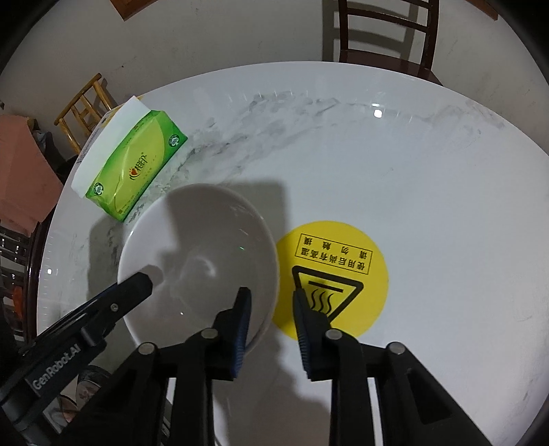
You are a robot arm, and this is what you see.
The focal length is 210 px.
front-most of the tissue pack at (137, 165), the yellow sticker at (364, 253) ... The yellow sticker
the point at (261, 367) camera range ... 5.6 inches
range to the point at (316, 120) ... 7.9 inches
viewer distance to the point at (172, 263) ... 5.9 inches
